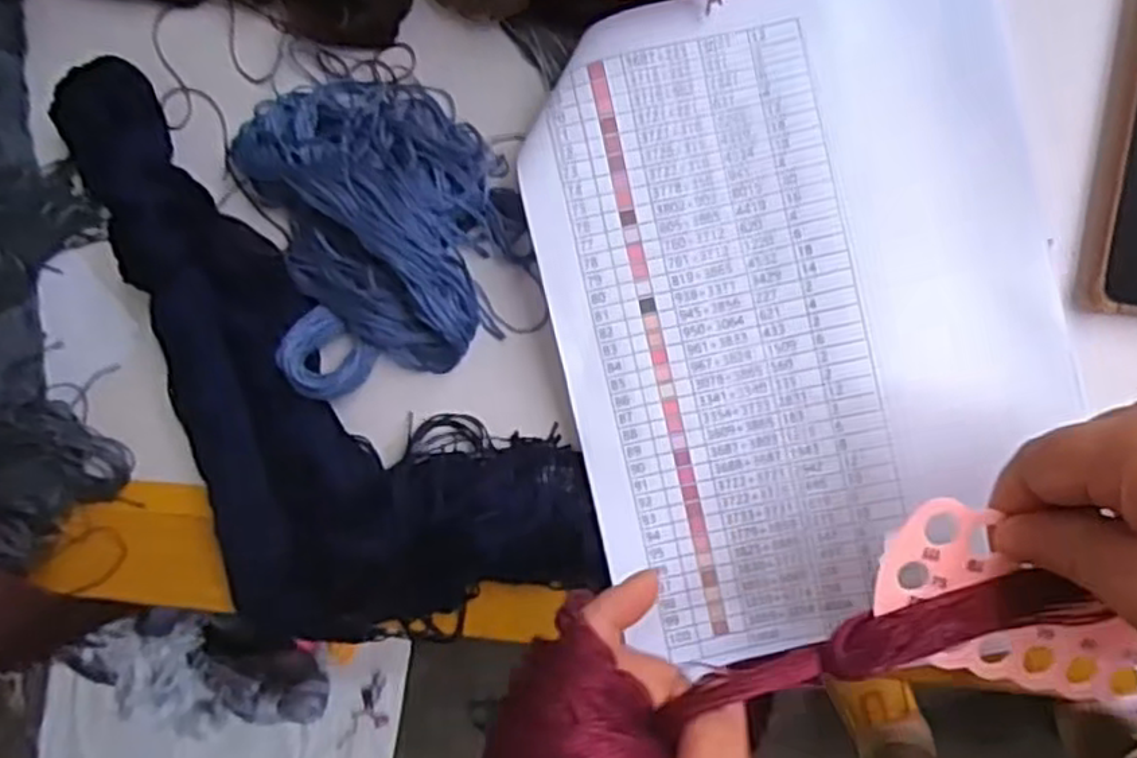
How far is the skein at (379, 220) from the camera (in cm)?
38.8
